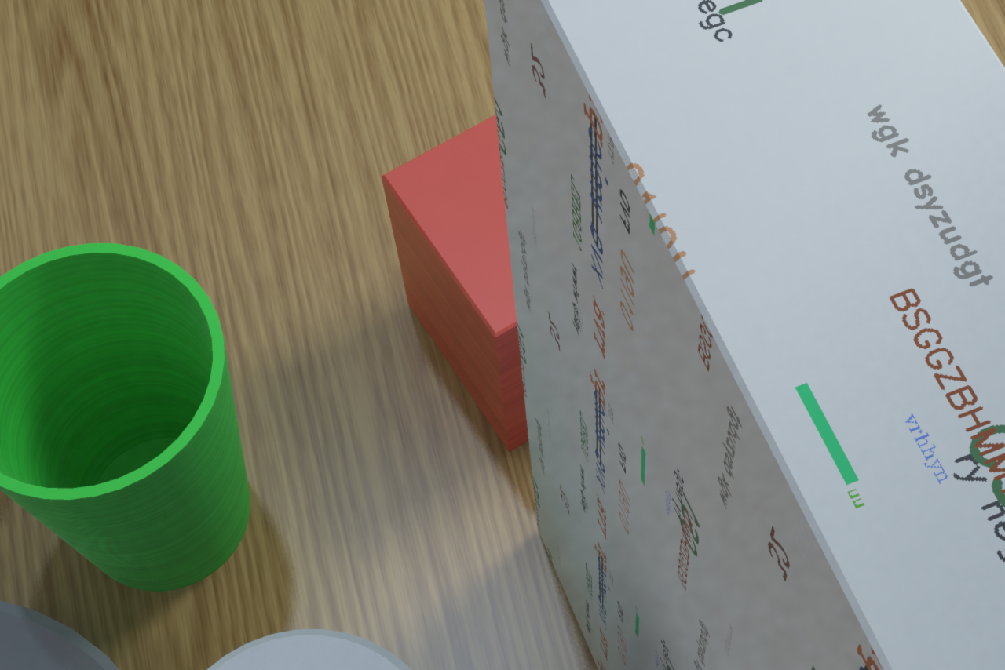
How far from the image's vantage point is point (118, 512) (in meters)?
0.455

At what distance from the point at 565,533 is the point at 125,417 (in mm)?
149

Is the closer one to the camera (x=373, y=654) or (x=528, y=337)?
(x=373, y=654)

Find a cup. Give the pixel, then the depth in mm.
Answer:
(115, 408), 532 mm

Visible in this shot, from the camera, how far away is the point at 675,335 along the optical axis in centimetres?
26.1

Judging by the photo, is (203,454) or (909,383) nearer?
(909,383)

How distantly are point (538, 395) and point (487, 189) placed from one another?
0.306 feet

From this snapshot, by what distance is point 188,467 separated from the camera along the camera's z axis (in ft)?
1.498

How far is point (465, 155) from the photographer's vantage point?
1.661 feet

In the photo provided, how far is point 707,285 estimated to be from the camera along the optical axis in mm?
243

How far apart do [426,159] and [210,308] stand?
82 millimetres

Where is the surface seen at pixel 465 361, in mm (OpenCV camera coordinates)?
(-11, 8, 533)

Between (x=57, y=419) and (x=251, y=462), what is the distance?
0.064 m

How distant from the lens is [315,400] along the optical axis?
559mm

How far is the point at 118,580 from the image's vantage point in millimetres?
530

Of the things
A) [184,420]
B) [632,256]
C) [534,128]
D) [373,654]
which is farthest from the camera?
[184,420]

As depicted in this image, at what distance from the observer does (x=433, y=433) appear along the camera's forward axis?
551 mm

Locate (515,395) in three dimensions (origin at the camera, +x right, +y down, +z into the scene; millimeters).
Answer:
(4, 17, 515)
